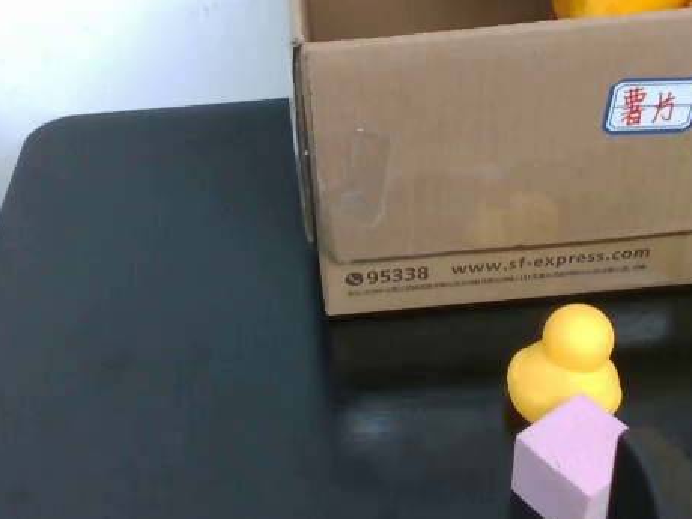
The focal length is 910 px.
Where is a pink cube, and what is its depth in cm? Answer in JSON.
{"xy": [564, 453], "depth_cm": 35.0}
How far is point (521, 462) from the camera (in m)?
0.365
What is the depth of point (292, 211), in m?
0.527
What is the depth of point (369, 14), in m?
0.569
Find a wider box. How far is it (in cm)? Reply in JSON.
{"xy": [498, 152], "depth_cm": 38.0}
